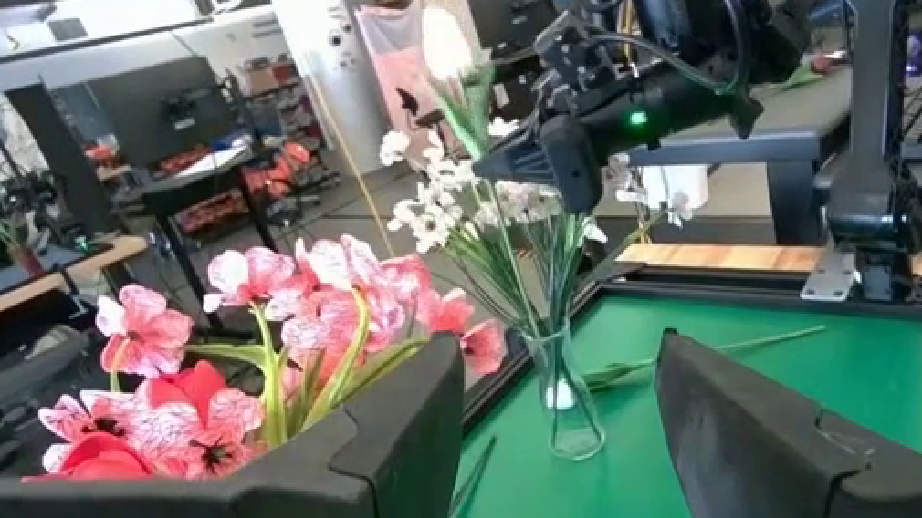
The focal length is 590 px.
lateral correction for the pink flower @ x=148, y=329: left
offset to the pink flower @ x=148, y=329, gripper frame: left: 15.1 cm, down: 5.0 cm, forward: 10.8 cm
